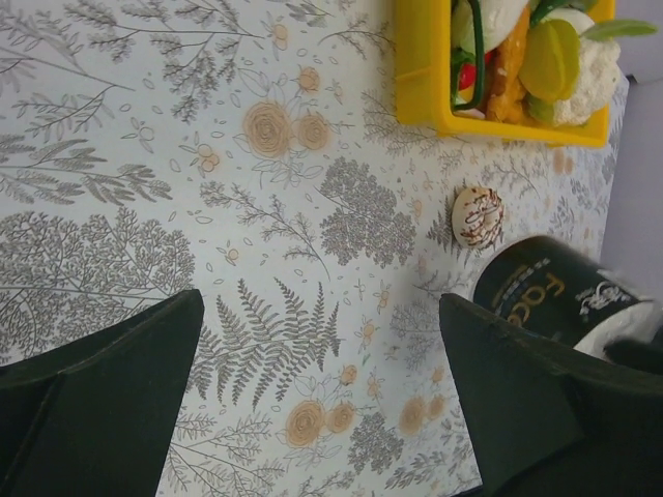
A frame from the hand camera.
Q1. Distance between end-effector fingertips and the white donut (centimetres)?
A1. 31.8 centimetres

